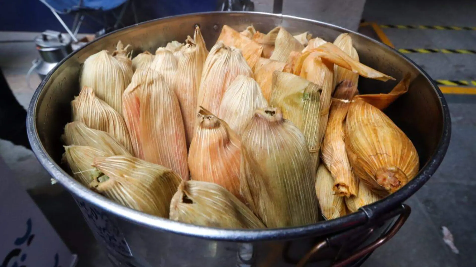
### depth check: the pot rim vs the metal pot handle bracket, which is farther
The metal pot handle bracket

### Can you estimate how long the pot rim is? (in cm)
35.9 cm

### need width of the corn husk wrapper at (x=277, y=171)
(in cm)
8.0 cm

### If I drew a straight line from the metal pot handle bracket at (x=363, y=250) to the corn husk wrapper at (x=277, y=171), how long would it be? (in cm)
11.9 cm

